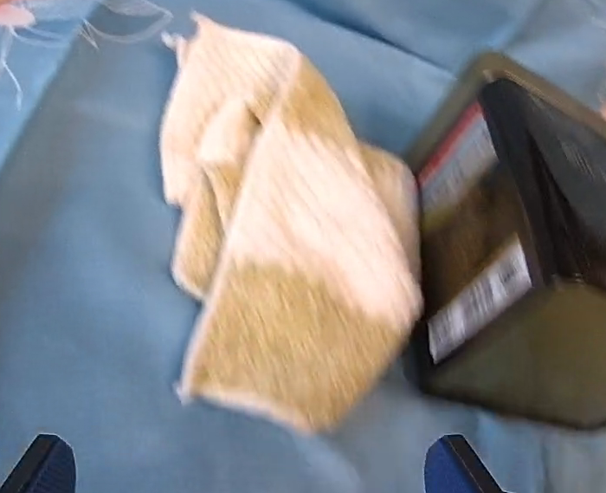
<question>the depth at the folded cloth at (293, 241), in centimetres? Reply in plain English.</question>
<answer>The estimated depth of the folded cloth at (293, 241) from the camera is 20.1 cm.</answer>
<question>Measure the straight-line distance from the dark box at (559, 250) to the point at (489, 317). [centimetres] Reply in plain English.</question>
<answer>From the dark box at (559, 250) to the point at (489, 317) it is 3.5 cm.</answer>
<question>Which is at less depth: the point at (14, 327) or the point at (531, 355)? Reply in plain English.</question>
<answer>Depth-wise, of the point at (14, 327) and the point at (531, 355), the nearer is the point at (14, 327).</answer>
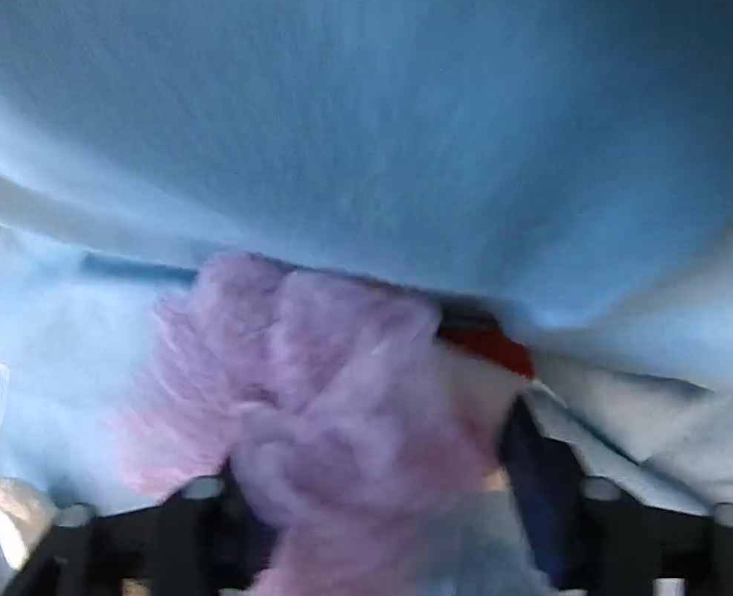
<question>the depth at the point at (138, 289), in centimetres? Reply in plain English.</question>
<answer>The estimated depth of the point at (138, 289) from the camera is 15.0 cm.</answer>
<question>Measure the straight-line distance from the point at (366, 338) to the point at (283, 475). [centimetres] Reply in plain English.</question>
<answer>From the point at (366, 338) to the point at (283, 475) it is 3.6 cm.</answer>
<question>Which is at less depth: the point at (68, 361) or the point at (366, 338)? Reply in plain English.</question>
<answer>Depth-wise, of the point at (68, 361) and the point at (366, 338), the nearer is the point at (366, 338).</answer>
